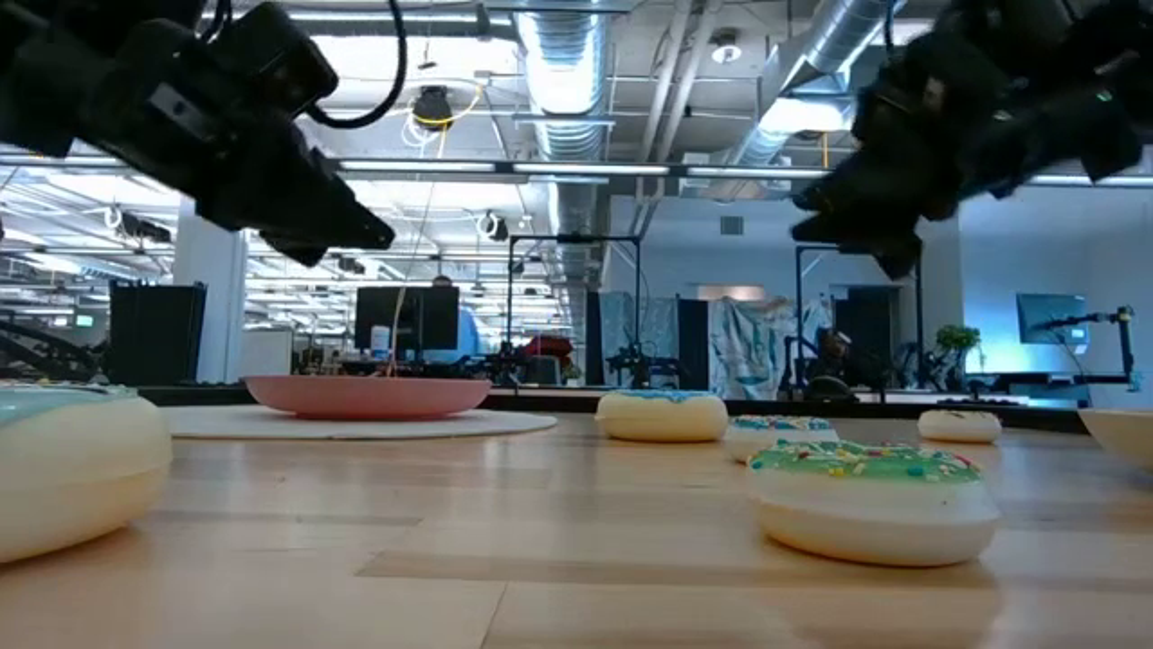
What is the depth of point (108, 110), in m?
0.22
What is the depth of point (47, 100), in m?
0.30
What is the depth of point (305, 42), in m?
0.31
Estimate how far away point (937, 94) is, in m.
0.34
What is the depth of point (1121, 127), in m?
0.37
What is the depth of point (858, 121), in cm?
44.3
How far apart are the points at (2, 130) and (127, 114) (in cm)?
15.8
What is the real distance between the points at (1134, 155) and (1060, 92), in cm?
6.1
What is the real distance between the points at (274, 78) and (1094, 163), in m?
0.52
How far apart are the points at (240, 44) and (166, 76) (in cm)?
8.7
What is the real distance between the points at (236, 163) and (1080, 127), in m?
0.49
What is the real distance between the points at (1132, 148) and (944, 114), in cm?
13.6
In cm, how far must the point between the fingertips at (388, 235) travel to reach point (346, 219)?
2.2
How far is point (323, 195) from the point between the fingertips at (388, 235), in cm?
3.7
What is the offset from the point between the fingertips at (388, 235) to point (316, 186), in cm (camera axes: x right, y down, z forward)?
-3.4, -2.3, -1.1
